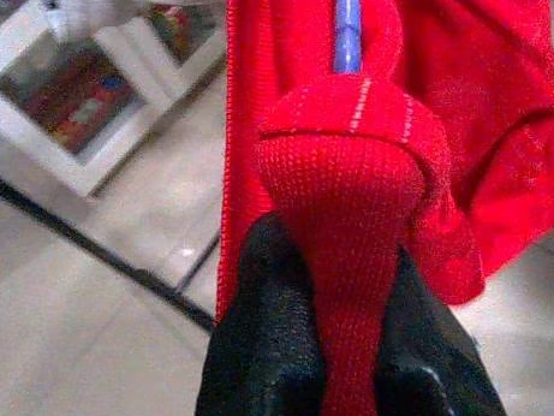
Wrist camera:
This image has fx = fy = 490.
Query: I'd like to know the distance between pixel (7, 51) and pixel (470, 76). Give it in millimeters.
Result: 992 millimeters
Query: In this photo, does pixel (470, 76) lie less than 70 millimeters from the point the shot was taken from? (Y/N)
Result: N
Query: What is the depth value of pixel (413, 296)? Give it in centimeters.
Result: 6.2 centimeters
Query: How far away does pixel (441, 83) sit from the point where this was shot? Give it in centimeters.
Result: 14.5 centimeters
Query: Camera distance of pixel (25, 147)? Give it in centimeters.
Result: 101.1 centimeters
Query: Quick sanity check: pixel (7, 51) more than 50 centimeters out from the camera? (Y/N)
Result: Y
